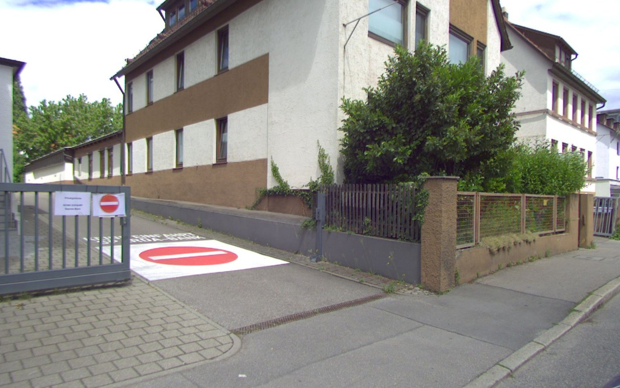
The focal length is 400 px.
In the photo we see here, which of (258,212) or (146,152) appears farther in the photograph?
(146,152)

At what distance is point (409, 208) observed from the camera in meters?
6.95

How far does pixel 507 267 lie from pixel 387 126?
3.52m

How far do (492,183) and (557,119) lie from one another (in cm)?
1337

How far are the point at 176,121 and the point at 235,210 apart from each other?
605cm

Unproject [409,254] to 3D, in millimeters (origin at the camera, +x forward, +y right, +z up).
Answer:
(6797, 1670, -985)

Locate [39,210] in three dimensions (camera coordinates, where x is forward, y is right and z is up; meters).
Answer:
(4.75, -3.38, -0.19)

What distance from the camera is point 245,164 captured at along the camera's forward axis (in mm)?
11798

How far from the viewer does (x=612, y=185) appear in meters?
30.0

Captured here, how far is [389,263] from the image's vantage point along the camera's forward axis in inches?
279

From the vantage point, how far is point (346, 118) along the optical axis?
812cm

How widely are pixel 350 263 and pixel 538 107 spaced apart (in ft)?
55.4

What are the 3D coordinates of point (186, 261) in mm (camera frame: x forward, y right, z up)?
(7387, -2352, -1225)

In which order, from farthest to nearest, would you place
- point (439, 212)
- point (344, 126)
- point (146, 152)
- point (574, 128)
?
point (574, 128) > point (146, 152) > point (344, 126) > point (439, 212)

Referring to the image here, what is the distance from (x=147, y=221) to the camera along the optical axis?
1267 centimetres

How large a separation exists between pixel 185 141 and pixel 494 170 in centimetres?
1043

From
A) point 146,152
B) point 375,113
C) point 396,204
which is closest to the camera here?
point 396,204

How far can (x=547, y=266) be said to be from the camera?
839cm

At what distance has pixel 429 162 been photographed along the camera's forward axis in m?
8.45

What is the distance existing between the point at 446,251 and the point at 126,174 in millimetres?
17081

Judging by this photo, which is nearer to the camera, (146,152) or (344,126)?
(344,126)

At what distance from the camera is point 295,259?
8149mm

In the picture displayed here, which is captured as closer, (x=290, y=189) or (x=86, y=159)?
(x=290, y=189)
